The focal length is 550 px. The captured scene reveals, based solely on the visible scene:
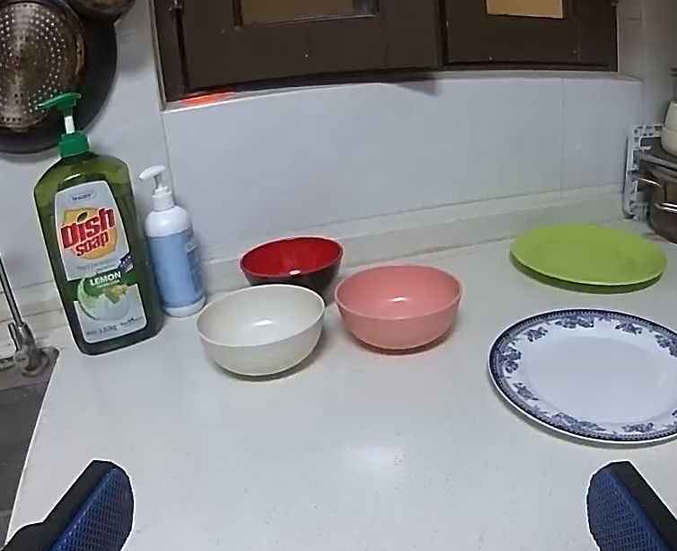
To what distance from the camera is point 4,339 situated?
0.578m

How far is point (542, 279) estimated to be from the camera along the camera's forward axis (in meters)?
0.599

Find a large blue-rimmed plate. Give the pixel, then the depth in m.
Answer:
(602, 374), 0.418 m

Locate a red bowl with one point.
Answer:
(291, 262)

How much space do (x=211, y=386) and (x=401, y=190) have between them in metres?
0.351

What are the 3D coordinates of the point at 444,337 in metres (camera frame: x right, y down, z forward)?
(0.099, 0.057, 0.507)

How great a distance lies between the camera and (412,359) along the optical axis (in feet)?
1.557

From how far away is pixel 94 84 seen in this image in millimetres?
517

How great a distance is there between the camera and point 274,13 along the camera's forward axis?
2.006 ft

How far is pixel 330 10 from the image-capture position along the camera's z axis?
618mm

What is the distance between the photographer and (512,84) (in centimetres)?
66.8

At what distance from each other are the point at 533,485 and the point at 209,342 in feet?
0.900

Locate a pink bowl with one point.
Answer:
(399,306)

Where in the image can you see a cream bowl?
[261,329]

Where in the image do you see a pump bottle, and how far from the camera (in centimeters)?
[171,246], 56.1 centimeters

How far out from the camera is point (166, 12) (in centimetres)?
57.5

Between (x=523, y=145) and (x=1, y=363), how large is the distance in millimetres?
710

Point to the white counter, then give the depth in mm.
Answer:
[331, 507], 324 mm

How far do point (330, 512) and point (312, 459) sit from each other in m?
0.053

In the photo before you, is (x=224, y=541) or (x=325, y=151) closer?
(x=224, y=541)

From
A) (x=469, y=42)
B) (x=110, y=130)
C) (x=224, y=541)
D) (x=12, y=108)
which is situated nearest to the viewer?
(x=224, y=541)

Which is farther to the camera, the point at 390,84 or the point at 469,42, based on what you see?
the point at 469,42

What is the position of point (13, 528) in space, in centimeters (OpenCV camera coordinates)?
(-23.2, 17.3, 31.2)
